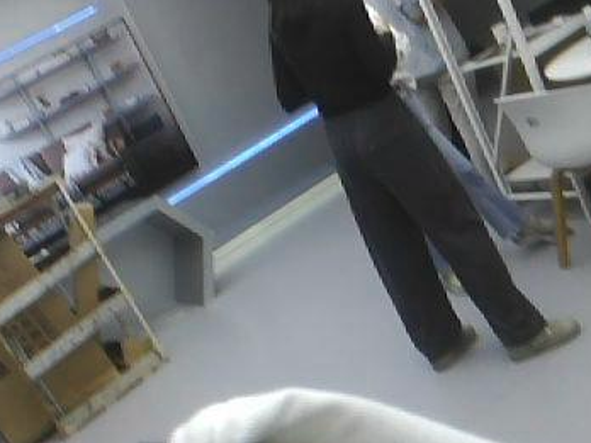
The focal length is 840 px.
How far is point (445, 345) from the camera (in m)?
2.84
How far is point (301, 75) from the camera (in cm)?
253.0
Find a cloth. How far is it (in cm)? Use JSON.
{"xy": [405, 196], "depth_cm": 253.9}
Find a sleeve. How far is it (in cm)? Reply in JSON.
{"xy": [292, 94], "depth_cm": 266.9}
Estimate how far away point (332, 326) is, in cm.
356.4
